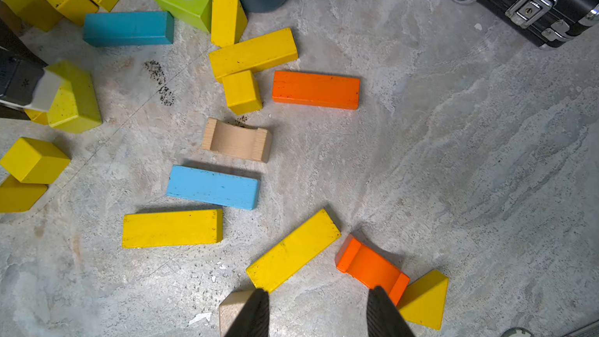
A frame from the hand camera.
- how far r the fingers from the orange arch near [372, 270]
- About 0.168 m
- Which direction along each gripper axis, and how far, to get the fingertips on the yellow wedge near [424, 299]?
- Right 0.100 m, down 0.122 m, forward 0.090 m
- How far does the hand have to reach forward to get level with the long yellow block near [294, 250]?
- About 0.122 m
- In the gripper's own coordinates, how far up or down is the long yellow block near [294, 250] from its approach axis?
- Down 0.101 m
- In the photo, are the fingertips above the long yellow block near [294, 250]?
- No
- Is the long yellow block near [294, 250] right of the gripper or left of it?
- Left
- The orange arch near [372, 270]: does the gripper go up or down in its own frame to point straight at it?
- Down
